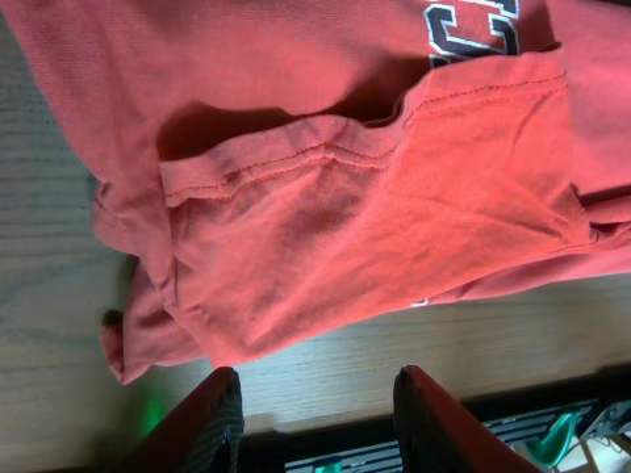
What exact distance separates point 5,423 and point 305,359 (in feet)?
0.61

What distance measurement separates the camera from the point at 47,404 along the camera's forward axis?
0.837 ft

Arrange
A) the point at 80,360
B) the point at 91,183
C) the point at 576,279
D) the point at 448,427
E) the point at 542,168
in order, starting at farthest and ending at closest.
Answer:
the point at 576,279 > the point at 80,360 > the point at 542,168 > the point at 91,183 > the point at 448,427

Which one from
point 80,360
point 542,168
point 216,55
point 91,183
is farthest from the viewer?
point 80,360

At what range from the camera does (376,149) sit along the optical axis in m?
0.18

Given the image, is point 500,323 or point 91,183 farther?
point 500,323

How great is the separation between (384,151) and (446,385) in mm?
250

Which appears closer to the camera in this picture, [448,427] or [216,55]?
[448,427]

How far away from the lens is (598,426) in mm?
413

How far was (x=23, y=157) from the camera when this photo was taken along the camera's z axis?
16.7 centimetres

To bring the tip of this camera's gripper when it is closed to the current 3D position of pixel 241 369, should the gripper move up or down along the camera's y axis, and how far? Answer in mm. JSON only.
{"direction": "down", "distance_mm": 54}

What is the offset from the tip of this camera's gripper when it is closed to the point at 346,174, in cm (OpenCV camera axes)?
(1.4, -6.1, 9.1)

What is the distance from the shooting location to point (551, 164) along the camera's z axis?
219 mm

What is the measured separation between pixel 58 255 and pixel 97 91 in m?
0.09

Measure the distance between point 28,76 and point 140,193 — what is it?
55 mm

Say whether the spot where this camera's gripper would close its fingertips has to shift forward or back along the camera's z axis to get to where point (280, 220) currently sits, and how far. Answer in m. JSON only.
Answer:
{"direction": "forward", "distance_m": 0.097}

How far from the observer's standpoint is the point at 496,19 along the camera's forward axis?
17.2 centimetres

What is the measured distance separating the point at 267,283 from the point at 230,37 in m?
0.11

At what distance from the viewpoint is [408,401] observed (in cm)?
8.3

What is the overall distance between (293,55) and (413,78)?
52mm

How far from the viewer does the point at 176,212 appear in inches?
7.00

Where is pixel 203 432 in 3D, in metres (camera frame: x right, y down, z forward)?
(-0.018, 0.031, 0.067)

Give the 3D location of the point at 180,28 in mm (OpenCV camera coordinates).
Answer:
(-47, -73, 148)

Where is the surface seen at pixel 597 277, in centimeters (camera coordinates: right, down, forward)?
(20.9, 3.1, 31.2)

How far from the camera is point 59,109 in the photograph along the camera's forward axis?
150 mm

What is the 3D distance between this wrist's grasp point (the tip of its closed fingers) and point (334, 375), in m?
0.22

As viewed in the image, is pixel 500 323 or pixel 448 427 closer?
pixel 448 427
